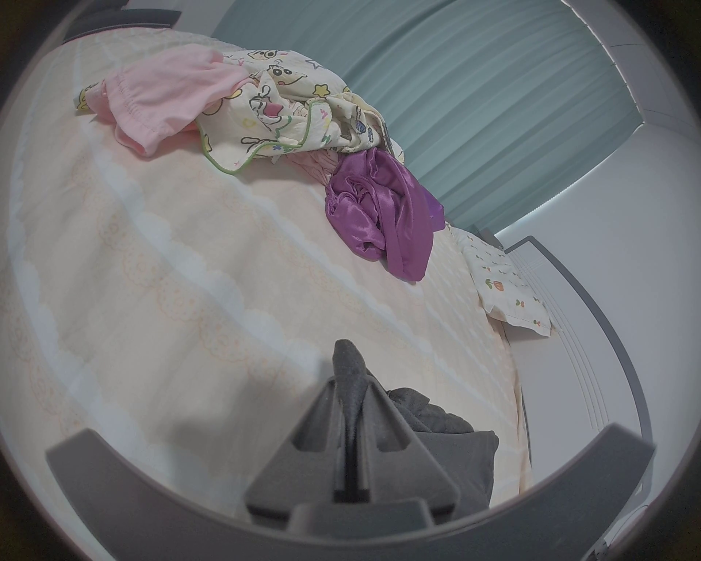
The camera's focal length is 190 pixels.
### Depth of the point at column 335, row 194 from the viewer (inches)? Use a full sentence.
Relative to the camera, the point at column 335, row 194 sits at a depth of 8.2 inches.

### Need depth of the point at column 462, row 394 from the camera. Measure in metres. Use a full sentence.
The camera is separated from the point at column 462, row 394 by 0.210 metres.

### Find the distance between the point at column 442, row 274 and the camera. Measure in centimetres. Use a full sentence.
In this image, the depth of the point at column 442, row 274 is roughly 39.9 centimetres.

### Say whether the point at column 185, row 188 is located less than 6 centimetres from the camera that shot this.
no

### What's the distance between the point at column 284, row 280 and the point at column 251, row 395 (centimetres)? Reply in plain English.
Straight-line distance, the point at column 284, row 280 to the point at column 251, row 395: 6.9 centimetres.

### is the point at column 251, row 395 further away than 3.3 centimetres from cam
yes

